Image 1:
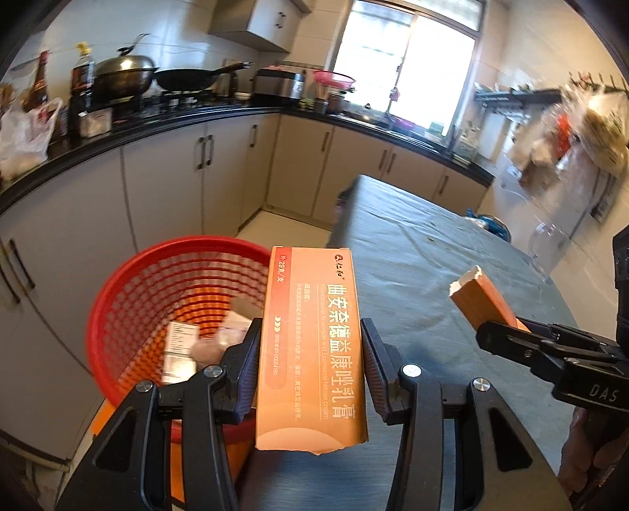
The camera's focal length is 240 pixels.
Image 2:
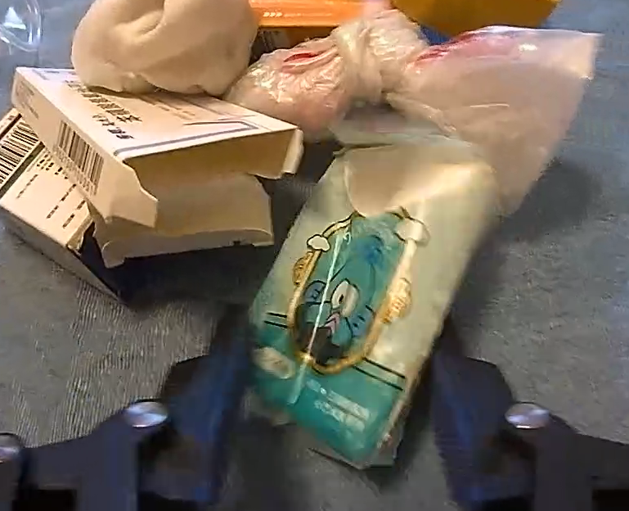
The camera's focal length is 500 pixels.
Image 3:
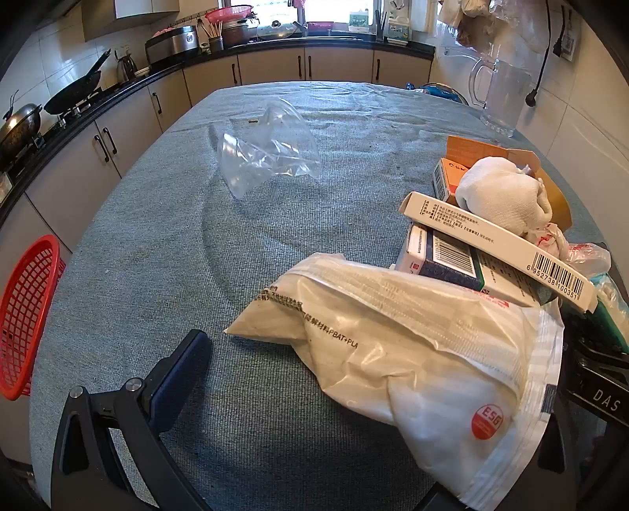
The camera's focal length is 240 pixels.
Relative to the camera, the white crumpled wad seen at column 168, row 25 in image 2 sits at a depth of 12 cm.
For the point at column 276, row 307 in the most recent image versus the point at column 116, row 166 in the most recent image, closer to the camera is the point at column 276, row 307 in the most recent image.
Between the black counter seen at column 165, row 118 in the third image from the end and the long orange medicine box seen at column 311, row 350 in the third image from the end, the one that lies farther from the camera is the black counter.
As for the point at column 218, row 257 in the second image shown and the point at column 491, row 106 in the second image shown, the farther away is the point at column 218, row 257 in the second image shown.
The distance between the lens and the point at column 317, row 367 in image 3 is 8 cm.
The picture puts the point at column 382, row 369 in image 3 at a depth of 7 cm.
